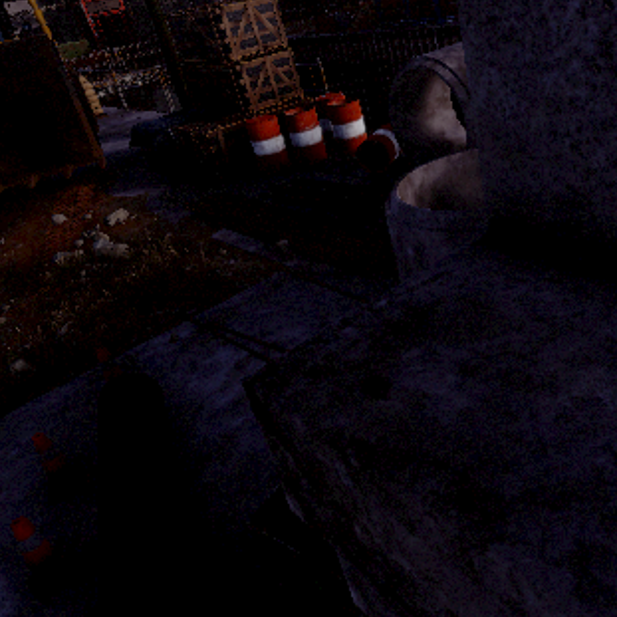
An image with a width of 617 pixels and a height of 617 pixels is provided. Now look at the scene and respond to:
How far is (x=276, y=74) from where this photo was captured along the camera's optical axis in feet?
38.9

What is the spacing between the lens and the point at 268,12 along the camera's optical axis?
11.4 meters

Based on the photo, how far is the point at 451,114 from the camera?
953 centimetres

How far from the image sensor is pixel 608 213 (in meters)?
1.00

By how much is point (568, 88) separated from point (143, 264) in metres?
7.64

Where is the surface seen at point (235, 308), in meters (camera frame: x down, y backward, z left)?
(-0.02, -6.93, 0.71)

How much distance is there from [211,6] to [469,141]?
225 inches

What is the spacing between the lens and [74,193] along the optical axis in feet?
40.2

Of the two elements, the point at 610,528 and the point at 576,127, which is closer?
the point at 610,528

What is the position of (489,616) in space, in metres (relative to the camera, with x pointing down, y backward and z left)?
(0.36, -0.72, -0.21)

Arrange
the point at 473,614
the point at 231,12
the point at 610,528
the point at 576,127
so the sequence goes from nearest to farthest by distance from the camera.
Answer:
the point at 610,528
the point at 473,614
the point at 576,127
the point at 231,12

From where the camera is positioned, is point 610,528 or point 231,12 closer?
point 610,528

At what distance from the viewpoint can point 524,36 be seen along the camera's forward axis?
0.98m

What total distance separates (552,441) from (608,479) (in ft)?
0.28

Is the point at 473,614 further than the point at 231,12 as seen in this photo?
No

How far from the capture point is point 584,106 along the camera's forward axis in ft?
3.10

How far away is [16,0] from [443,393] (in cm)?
5461

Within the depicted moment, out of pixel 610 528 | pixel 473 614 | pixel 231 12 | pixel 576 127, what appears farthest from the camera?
pixel 231 12

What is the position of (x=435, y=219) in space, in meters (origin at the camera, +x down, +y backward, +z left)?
(-0.65, -4.48, -0.94)

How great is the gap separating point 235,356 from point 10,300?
14.0 ft

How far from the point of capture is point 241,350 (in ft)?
20.1

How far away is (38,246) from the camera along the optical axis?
423 inches

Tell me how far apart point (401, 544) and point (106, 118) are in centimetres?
2275
